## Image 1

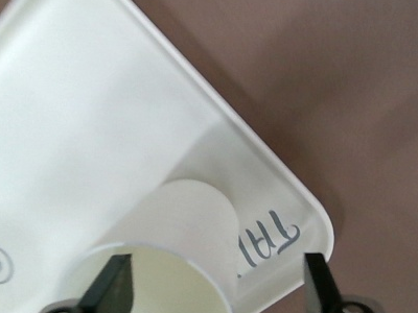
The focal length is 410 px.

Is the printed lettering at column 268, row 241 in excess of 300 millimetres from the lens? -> No
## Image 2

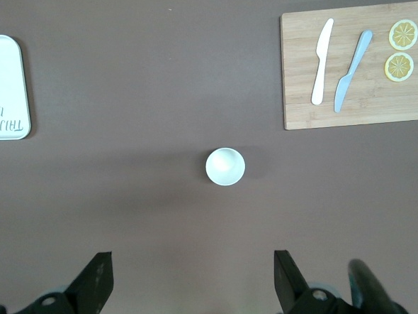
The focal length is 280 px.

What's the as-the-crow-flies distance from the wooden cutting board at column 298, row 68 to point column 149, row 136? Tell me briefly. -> Somewhere around 350 millimetres.
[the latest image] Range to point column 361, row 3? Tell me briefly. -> Estimated at 560 millimetres.
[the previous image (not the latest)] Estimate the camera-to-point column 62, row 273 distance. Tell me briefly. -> It's about 285 millimetres away.
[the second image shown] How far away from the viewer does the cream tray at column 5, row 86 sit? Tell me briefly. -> Around 595 millimetres.
